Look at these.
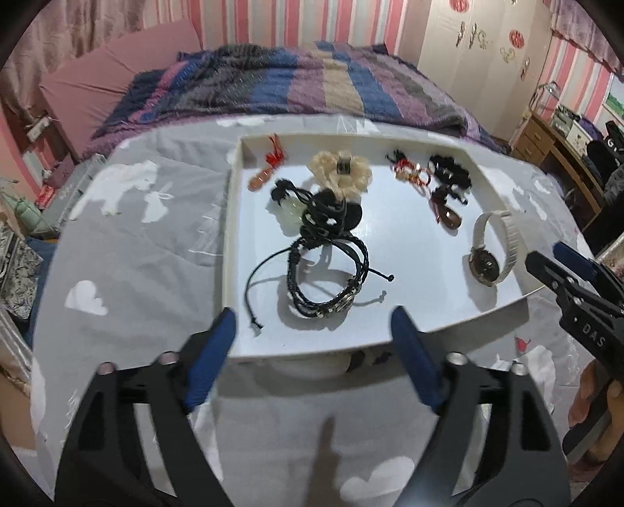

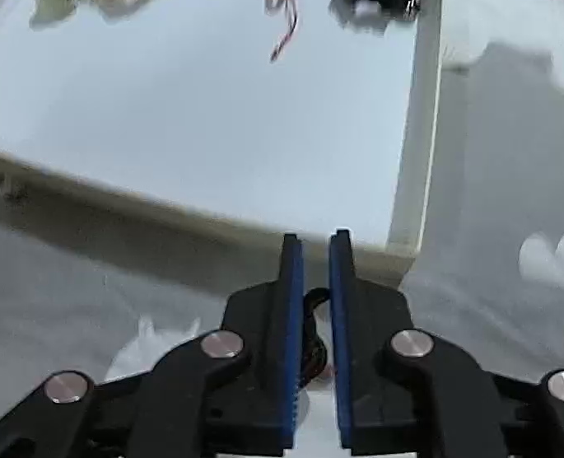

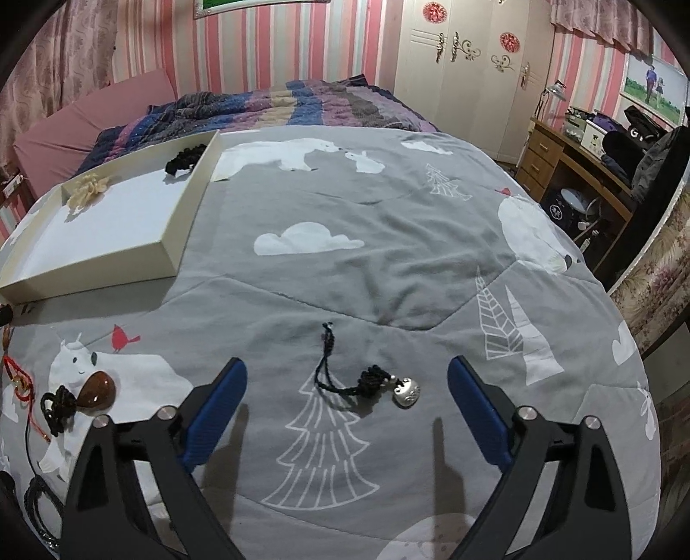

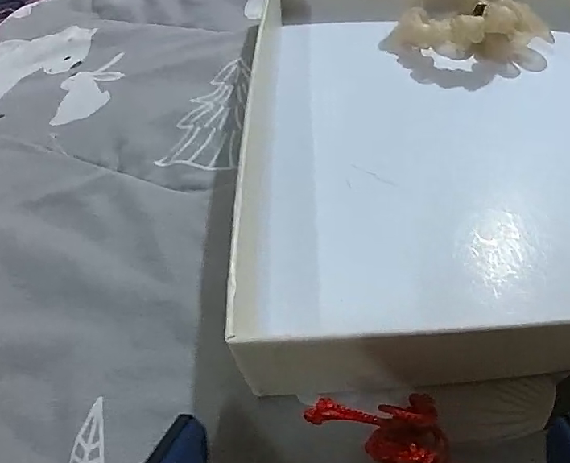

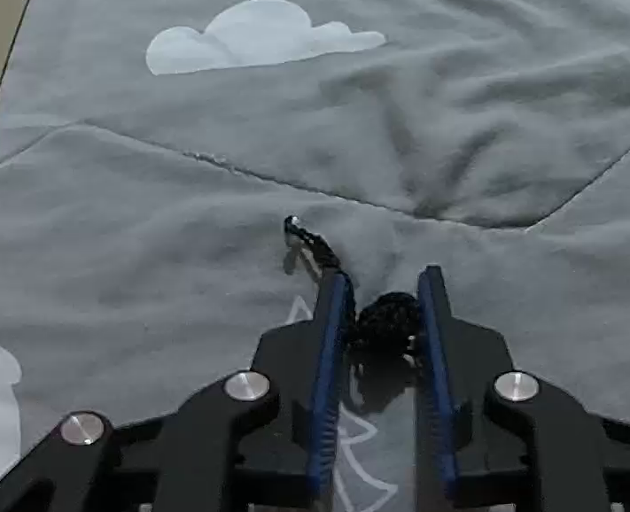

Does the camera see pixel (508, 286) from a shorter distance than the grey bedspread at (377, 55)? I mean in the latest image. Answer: Yes
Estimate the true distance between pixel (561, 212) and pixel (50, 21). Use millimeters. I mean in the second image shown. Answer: 360mm
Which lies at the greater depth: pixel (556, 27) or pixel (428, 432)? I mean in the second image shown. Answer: Pixel (556, 27)
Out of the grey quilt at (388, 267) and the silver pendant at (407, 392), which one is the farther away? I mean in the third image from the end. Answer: The grey quilt
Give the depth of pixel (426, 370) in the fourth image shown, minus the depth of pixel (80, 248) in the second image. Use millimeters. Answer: -138mm
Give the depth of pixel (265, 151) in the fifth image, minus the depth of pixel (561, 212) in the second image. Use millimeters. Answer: -99mm
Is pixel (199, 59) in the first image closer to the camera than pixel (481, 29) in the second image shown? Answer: No
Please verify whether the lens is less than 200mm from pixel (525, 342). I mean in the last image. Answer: Yes
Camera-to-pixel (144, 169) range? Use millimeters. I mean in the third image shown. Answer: 273mm
